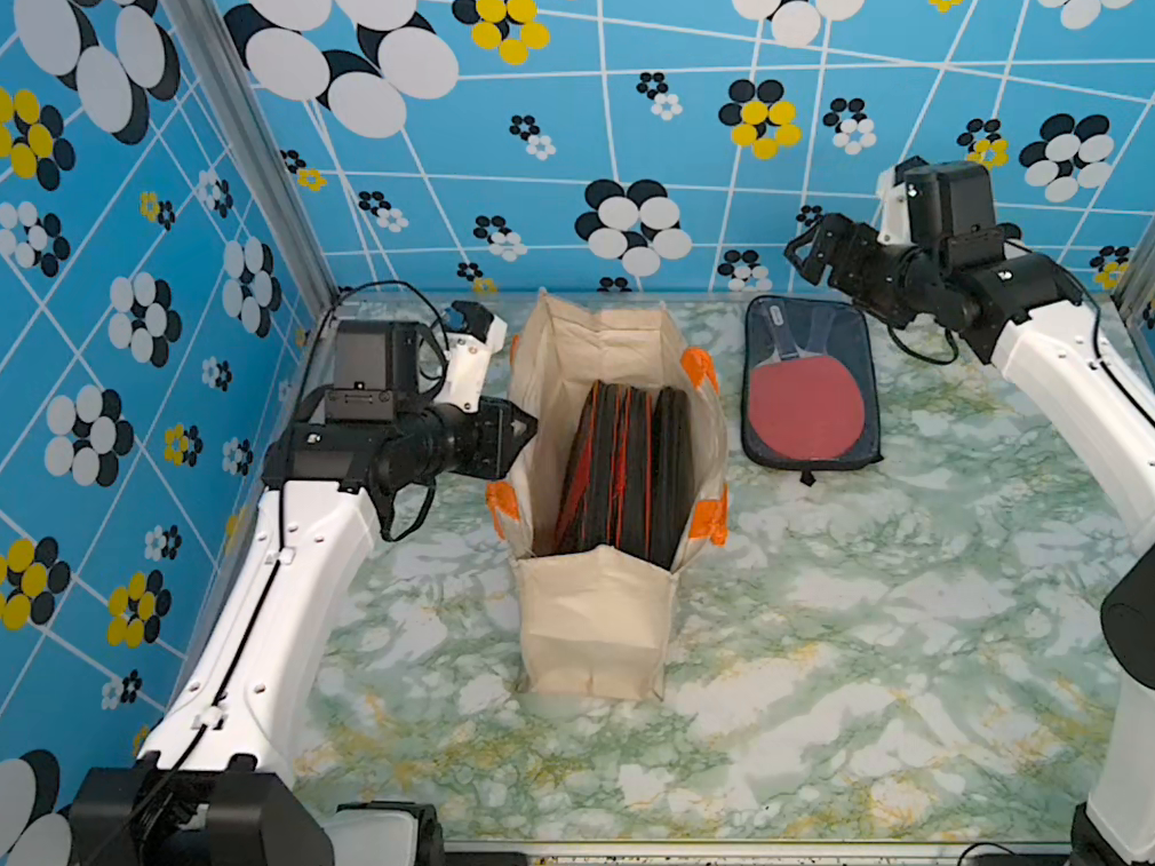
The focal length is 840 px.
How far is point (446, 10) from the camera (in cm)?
94.4
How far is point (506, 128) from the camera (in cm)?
106.7
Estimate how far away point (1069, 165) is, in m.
1.096
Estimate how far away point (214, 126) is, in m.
0.992
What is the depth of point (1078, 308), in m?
0.604
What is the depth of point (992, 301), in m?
0.609
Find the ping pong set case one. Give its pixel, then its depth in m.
(809, 404), 1.080 m
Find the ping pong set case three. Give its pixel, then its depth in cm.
(631, 407), 90.1 cm
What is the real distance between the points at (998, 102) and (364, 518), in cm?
88.3
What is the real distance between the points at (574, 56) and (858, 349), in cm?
52.0
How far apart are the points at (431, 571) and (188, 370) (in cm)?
35.4
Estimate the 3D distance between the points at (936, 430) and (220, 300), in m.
0.902
